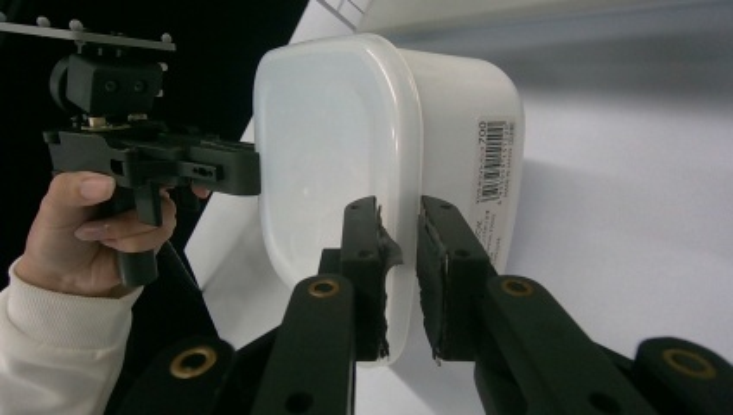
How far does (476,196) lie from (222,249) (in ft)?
1.147

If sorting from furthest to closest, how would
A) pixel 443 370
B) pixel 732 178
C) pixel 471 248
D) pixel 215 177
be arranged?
pixel 215 177 → pixel 443 370 → pixel 732 178 → pixel 471 248

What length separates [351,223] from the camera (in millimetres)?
92

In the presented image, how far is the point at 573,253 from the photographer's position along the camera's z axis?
15.0 cm

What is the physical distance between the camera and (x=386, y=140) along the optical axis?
10.6cm

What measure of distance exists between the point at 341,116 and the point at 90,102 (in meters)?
0.169

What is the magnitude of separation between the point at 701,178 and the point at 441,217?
0.104m

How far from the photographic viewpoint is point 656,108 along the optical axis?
0.145m

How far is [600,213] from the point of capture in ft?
0.484

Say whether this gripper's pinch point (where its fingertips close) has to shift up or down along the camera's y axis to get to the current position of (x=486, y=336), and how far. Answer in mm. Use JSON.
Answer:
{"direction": "down", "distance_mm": 19}

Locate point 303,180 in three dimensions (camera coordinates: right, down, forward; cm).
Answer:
(-3.0, -1.3, 18.3)

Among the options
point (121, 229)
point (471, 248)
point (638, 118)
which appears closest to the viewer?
point (471, 248)

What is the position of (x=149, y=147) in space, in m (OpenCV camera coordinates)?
(-0.122, -0.033, 0.211)

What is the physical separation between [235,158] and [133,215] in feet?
0.315

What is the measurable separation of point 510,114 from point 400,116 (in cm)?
5.8

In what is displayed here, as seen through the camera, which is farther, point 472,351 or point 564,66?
point 564,66

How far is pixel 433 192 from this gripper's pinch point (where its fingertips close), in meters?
0.018

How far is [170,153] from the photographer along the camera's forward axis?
21.1 cm

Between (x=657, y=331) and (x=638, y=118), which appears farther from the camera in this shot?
(x=638, y=118)

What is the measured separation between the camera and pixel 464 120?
0.123 m

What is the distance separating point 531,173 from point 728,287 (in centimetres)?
8.0

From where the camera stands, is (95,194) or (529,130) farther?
(95,194)

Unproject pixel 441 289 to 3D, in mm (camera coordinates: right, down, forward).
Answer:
(16, 17, 77)

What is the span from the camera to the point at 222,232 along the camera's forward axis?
17.16 inches

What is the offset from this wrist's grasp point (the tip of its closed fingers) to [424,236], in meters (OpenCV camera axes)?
(0.006, 0.001, -0.017)

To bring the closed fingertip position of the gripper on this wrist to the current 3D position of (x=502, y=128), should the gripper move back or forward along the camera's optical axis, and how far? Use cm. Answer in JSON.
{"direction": "forward", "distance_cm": 2.4}

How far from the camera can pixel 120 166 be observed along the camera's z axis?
21.3 centimetres
